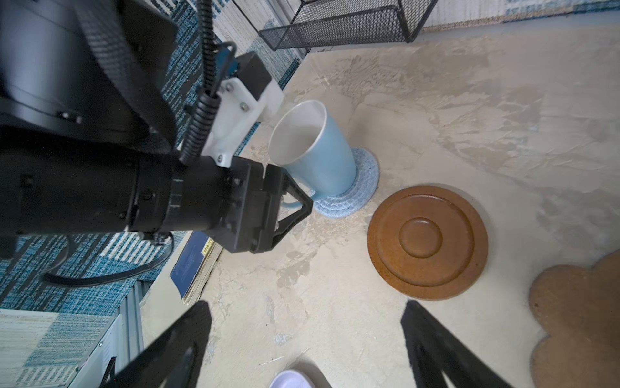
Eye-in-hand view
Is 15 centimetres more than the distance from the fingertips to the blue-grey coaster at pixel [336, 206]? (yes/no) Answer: no
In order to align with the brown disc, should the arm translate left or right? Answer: right
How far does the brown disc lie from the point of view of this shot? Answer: about 22.6 centimetres
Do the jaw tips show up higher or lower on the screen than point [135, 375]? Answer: higher
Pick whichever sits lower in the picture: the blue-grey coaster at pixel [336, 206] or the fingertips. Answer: the fingertips
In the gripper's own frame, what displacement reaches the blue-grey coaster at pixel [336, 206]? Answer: right 4.5 centimetres, down 6.6 centimetres, forward 19.9 centimetres
